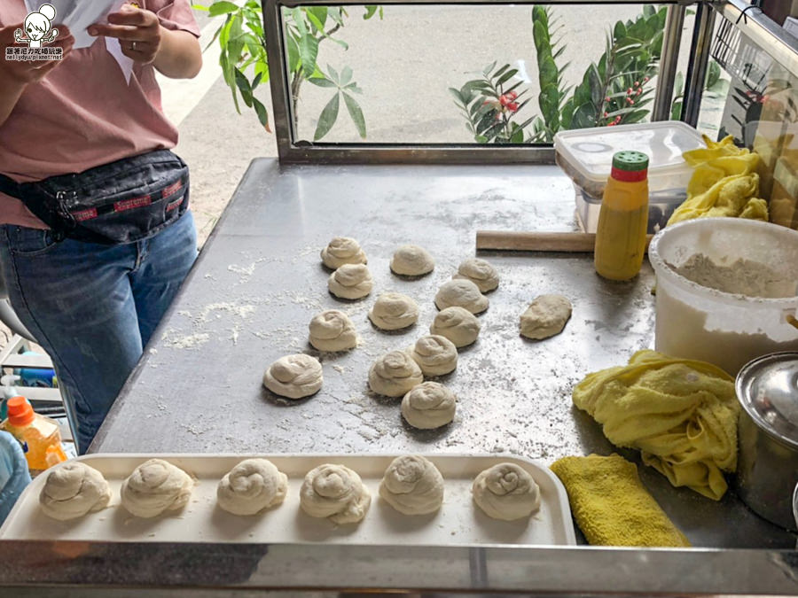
the yellow cloth seen at x=668, y=416 depth value: 3.9 feet
length estimate for the yellow squeeze bottle: 0.6 feet
grip width for the yellow squeeze bottle: 0.2 feet
